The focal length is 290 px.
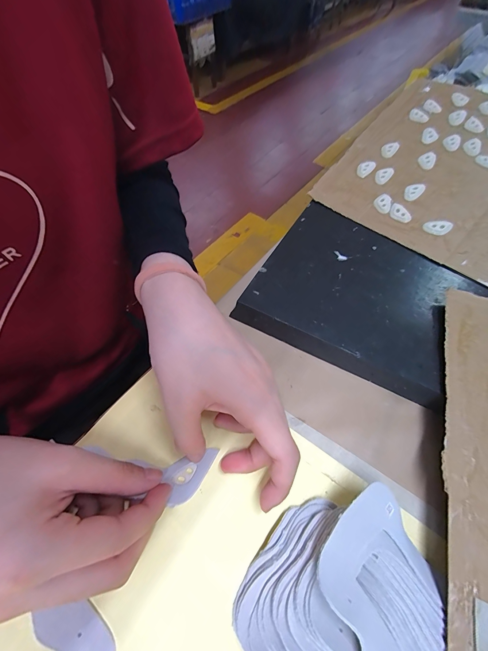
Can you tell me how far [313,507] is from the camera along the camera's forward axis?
0.606 ft

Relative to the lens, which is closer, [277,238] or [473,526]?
[473,526]

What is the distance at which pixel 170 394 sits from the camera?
0.173m

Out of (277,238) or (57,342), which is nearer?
(57,342)

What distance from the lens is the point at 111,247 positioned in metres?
0.250

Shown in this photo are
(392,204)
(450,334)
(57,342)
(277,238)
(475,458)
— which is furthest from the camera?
(277,238)

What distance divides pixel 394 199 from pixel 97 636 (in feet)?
1.372

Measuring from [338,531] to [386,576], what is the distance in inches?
1.31

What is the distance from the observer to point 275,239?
1.411 meters

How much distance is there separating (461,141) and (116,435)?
0.457 m

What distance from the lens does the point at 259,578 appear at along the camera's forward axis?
0.533 feet

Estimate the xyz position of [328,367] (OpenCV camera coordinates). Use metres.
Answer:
(0.072, 0.036, 0.245)

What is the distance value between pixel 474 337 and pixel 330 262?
13.1cm

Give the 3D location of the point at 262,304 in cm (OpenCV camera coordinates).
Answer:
(1.6, -1.8, 25.1)

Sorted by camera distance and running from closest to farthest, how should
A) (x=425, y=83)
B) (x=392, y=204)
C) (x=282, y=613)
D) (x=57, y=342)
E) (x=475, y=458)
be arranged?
(x=282, y=613) → (x=475, y=458) → (x=57, y=342) → (x=392, y=204) → (x=425, y=83)

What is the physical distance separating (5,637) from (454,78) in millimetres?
671

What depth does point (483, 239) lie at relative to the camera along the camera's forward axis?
0.273 meters

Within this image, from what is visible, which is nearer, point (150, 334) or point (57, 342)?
point (150, 334)

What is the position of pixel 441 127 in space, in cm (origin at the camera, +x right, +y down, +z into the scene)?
(23.2, -23.2, 33.5)

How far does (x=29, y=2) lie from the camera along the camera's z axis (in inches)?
5.74

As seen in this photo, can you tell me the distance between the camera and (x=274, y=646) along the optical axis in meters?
0.143

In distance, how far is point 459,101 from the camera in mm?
347

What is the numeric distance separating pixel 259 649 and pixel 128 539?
0.281 feet
